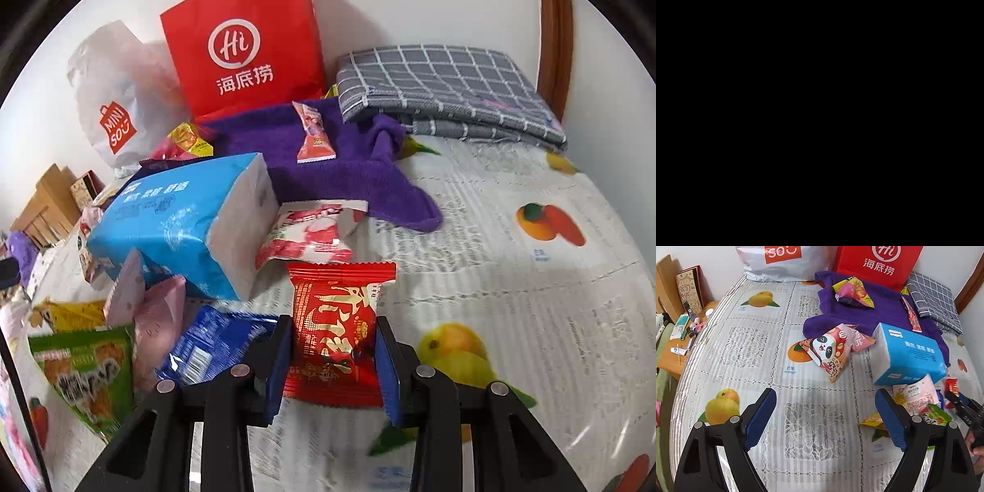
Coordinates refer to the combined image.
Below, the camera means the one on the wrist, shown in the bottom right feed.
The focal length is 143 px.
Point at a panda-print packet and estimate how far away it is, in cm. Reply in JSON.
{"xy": [828, 353], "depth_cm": 19.2}
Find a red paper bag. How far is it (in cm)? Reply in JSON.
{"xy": [879, 246], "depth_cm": 28.0}
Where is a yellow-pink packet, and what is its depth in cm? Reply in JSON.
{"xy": [851, 292], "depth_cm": 28.3}
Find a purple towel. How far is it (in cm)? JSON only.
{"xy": [877, 306], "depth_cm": 34.9}
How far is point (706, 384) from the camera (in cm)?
15.4
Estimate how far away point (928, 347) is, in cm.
21.6
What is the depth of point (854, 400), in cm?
19.8
